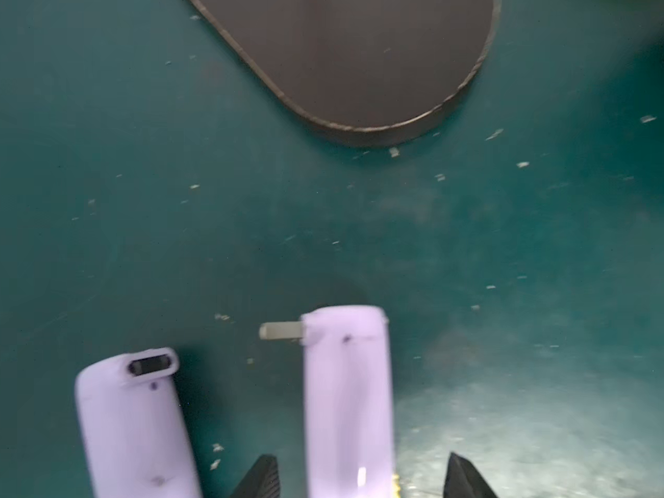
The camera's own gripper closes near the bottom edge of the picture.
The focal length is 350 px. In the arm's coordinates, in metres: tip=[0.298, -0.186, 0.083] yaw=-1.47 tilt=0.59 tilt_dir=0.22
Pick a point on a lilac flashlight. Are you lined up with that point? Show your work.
Lilac flashlight: at (349, 410)
Going straight down, the gripper lands at: (369, 434)
Error right in the picture ≈ -0.007 m
Error up in the picture ≈ 0.009 m
Picture right, in the arm's axes = (cos(yaw), sin(yaw)) = (cos(-1.47), sin(-1.47)) = (0.101, -0.995)
Picture up, in the arm's axes = (-sin(yaw), cos(yaw)) = (0.995, 0.101)
Move = error right * picture right + error up * picture up = -0.007 * (0.101, -0.995) + 0.009 * (0.995, 0.101) = (0.008, 0.008) m
Goal = tip + move = (0.298, -0.186) + (0.008, 0.008) = (0.306, -0.178) m
Length of the move = sqrt(0.008^2 + 0.008^2) = 0.011 m
Lined up (within 0.02 m)? 0.011 < 0.02, so yes
